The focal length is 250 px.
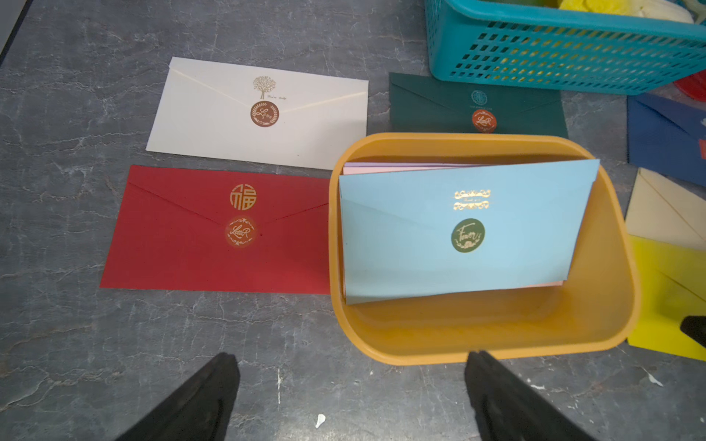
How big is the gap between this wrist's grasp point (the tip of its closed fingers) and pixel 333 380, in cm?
14.9

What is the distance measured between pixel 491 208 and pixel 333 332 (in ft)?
0.568

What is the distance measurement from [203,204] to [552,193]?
1.039 ft

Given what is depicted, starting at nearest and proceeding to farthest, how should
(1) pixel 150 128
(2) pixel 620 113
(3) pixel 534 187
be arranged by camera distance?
(3) pixel 534 187 → (1) pixel 150 128 → (2) pixel 620 113

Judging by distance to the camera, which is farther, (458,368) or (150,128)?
(150,128)

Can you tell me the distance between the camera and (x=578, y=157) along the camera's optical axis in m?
0.221

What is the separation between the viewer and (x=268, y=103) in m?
0.270

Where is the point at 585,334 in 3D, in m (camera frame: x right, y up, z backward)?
(0.189, -0.084, -0.197)

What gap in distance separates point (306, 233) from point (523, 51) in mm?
272

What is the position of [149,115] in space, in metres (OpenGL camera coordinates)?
(-0.208, 0.103, -0.255)

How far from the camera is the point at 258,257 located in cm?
23.5

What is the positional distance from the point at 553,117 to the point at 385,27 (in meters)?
0.231

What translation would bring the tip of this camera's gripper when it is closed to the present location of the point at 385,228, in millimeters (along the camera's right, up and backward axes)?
(29, 45, -111)

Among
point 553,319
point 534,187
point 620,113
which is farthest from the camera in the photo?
point 620,113

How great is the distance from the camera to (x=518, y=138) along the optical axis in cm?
21.0

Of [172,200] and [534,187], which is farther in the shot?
[172,200]

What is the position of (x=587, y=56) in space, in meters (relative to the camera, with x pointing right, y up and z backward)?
(0.234, 0.154, -0.244)

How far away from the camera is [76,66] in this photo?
260 millimetres

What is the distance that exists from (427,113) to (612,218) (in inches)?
7.51

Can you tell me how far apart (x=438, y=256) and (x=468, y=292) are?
2.40 inches

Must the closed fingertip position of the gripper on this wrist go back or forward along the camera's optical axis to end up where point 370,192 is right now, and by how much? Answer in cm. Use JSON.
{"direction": "forward", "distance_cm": 10.1}

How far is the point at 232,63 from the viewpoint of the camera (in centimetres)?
27.8

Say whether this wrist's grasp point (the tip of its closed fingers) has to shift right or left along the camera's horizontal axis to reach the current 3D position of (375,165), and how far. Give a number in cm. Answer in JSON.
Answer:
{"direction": "right", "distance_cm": 2.0}

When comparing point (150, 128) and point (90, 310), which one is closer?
point (90, 310)

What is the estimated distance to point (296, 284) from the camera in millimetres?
233

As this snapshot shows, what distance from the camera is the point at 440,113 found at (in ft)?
0.938

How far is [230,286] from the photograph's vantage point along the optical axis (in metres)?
0.227
